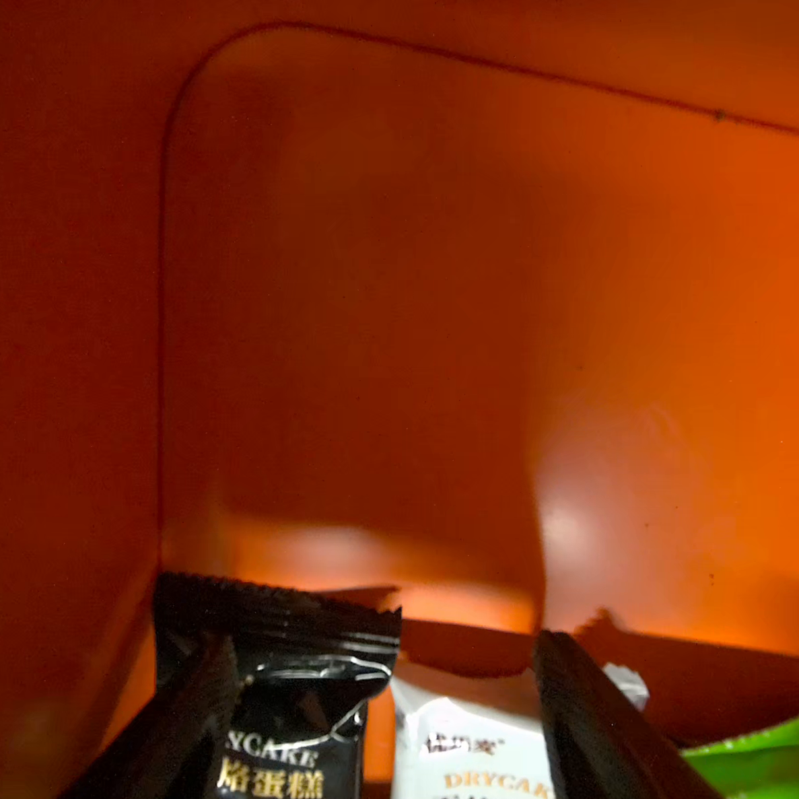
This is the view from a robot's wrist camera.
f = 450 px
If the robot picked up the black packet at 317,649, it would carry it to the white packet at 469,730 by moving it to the right in the frame.
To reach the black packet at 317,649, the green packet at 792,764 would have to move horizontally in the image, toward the left.
